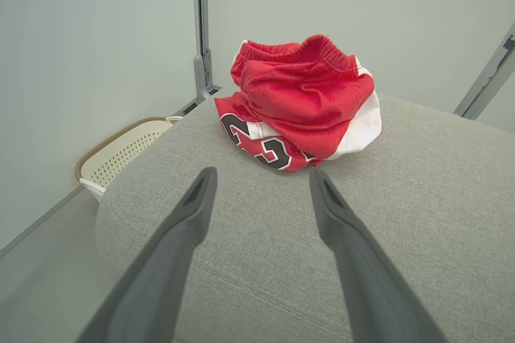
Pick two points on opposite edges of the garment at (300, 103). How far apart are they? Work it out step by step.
Real span ≈ 19.1 cm
Edges: (218, 110), (377, 97)
Span in pixels = √((377 − 218)² + (110 − 97)²) = 160 px
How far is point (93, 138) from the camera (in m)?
0.576
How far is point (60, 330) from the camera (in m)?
0.419
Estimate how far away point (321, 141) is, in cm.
25.2
